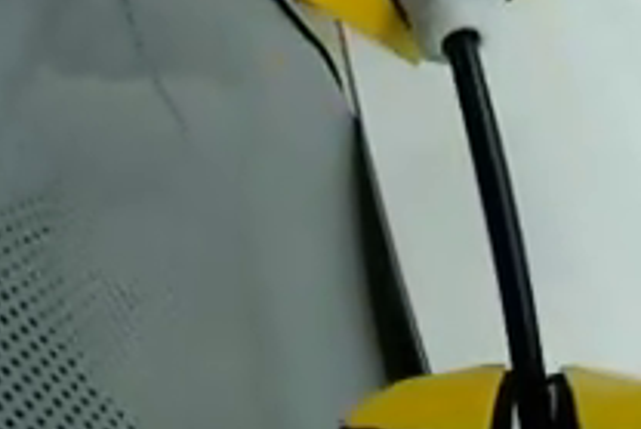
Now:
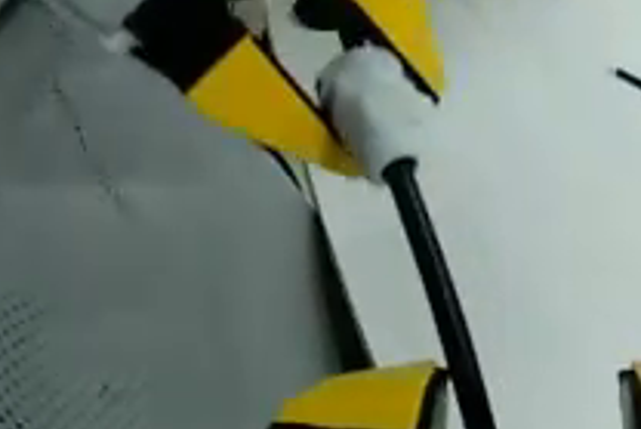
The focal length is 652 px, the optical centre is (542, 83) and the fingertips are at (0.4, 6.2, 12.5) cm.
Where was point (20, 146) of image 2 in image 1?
[62, 27]
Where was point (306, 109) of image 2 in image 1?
out of view
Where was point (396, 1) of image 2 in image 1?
out of view
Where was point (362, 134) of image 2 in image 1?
[427, 2]
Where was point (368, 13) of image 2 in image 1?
out of view
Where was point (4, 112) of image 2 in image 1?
out of view
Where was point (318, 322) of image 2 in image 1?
[352, 242]
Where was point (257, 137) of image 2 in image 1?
[314, 8]
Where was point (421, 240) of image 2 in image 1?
[477, 116]
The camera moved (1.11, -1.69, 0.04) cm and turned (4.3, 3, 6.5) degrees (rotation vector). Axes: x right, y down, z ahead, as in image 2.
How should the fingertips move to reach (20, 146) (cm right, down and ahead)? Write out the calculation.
Same point in image 1: (62, 27)
Lens distortion: too large to triangulate
Depth ≈ 16.1 cm
Right of the camera ≈ -17.0 cm
Down from the camera ≈ 2.1 cm
From the fingertips = (right, down, depth) - fingertips = (-17.0, 2.1, 16.1) - (0.4, 6.2, 12.5) = (-17.4, -4.1, 3.6) cm
Between the fingers? no
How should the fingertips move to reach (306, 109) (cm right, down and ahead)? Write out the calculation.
Same point in image 1: out of view, so can't triangulate
Depth ≈ 14.1 cm
Right of the camera ≈ -5.3 cm
Down from the camera ≈ 0.6 cm
From the fingertips = (right, down, depth) - fingertips = (-5.3, 0.6, 14.1) - (0.4, 6.2, 12.5) = (-5.7, -5.6, 1.6) cm
Between the fingers? no
